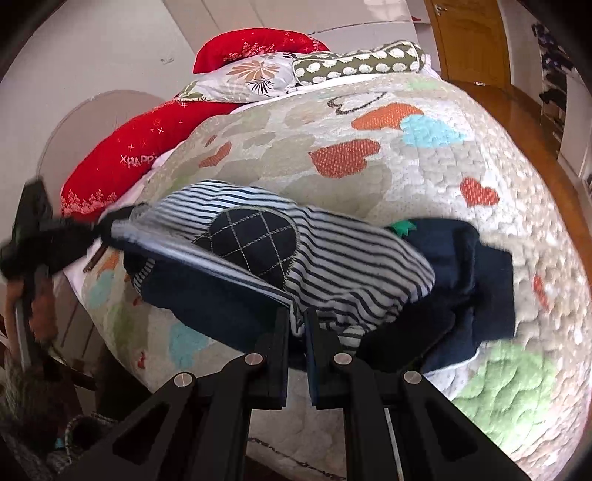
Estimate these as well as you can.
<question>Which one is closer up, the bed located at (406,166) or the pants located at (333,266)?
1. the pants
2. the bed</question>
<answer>1</answer>
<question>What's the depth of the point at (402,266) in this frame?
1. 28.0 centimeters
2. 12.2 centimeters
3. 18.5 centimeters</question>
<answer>2</answer>
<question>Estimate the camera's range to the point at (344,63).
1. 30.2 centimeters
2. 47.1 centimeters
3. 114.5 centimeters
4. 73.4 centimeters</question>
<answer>2</answer>
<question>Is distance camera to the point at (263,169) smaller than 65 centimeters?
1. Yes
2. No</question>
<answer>1</answer>
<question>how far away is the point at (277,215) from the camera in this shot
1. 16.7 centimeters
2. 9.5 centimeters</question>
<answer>1</answer>
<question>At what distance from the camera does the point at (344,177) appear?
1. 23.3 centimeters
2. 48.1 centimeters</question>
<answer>1</answer>
